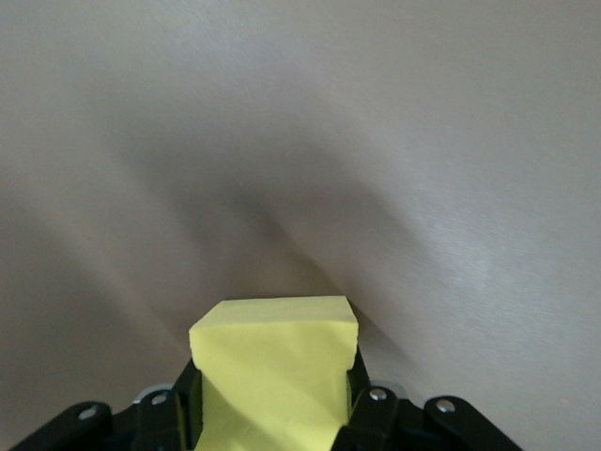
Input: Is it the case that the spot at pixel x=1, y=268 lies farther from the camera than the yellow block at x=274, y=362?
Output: Yep.
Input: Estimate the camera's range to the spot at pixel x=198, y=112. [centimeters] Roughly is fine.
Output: The camera depth at the spot at pixel x=198, y=112 is 19 cm.
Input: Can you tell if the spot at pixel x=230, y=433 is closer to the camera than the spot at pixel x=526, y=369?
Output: Yep.
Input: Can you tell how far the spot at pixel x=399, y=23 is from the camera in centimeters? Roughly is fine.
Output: From the lens, the spot at pixel x=399, y=23 is about 17 cm away.
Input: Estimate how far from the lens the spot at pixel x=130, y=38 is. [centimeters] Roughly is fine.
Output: Seen from the camera, the spot at pixel x=130, y=38 lies at a depth of 19 cm.
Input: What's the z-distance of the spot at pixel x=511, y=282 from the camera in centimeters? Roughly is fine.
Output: The spot at pixel x=511, y=282 sits 17 cm from the camera.
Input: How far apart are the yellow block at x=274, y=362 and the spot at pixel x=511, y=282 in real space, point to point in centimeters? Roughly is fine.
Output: Straight-line distance, the yellow block at x=274, y=362 to the spot at pixel x=511, y=282: 12 cm.
